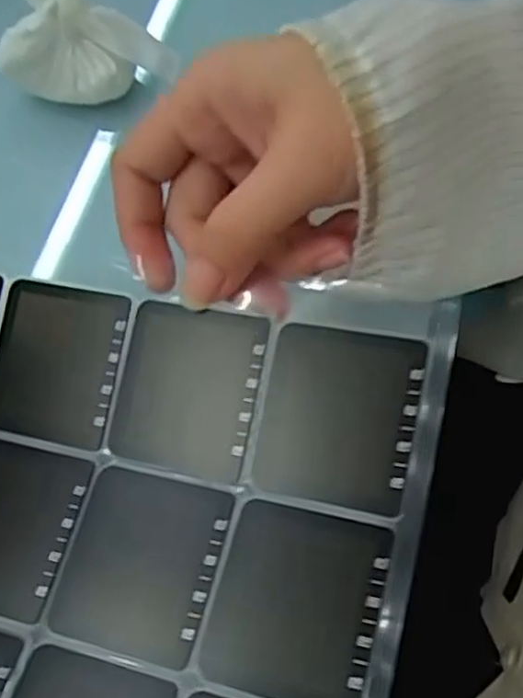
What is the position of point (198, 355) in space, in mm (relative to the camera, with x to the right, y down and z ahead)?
(-22, 2, 240)

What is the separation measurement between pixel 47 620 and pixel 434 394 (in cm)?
14.3

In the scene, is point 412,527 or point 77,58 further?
point 77,58

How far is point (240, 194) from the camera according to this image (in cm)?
21.7

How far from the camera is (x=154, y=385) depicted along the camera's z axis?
0.800ft

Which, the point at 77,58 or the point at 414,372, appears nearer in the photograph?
the point at 414,372

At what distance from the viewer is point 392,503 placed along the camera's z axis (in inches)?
8.29

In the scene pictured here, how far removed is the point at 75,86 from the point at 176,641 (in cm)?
25.2

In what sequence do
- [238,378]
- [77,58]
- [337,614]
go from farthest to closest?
[77,58]
[238,378]
[337,614]

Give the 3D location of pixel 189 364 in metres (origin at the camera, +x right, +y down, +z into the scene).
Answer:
(-0.025, 0.006, 0.241)

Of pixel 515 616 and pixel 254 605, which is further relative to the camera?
pixel 515 616

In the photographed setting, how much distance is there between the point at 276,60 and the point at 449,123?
0.186ft

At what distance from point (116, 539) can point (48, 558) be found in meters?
0.024

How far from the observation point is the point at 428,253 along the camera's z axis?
0.804ft

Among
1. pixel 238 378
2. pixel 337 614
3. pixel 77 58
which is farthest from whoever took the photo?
pixel 77 58

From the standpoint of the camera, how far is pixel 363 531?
211 millimetres

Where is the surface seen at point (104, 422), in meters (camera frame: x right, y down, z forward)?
(-0.055, 0.026, 0.245)

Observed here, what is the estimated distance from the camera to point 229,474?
228mm

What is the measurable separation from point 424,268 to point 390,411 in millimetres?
62

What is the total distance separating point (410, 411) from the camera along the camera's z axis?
21.4cm

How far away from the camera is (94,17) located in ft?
1.062

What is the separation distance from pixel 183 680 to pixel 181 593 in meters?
0.025

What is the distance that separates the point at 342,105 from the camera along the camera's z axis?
8.01 inches
